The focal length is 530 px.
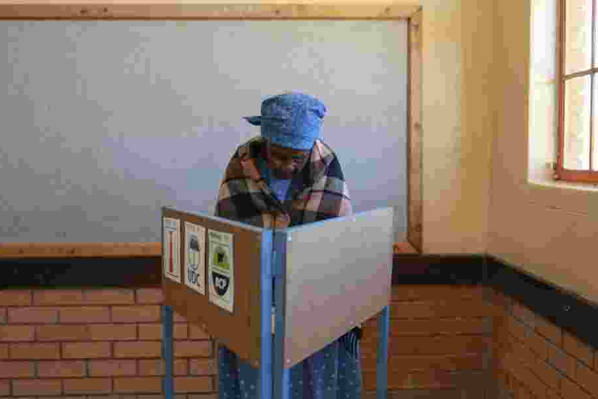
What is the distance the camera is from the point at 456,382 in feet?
8.68

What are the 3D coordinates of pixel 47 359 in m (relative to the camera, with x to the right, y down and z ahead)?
(-1.24, 0.79, 2.62)

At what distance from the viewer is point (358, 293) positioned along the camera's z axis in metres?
1.53

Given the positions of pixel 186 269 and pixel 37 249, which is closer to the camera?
pixel 186 269

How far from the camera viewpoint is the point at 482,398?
265 cm

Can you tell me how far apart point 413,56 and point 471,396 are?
5.56ft

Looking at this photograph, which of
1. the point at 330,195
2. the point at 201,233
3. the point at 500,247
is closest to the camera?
the point at 201,233

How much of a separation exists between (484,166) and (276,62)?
43.6 inches

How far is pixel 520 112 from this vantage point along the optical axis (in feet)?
7.43

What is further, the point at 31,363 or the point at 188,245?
the point at 31,363

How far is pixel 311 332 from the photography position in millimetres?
1280

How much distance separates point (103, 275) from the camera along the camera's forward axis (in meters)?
2.57

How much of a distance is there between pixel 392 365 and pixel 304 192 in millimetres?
1306

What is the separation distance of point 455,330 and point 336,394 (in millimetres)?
1042

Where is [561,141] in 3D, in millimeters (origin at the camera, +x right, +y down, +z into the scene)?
(1082, -237, 2191)

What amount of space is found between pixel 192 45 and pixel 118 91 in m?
0.41

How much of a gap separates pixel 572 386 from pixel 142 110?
2.13 metres

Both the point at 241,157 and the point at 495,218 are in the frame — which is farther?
the point at 495,218

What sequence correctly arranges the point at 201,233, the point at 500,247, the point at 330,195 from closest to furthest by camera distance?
the point at 201,233 → the point at 330,195 → the point at 500,247

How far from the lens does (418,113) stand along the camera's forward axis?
2.51 metres

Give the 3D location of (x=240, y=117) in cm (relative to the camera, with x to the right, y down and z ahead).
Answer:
(-28, -39, 252)

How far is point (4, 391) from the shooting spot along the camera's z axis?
2.64 metres

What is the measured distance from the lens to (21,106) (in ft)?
8.22
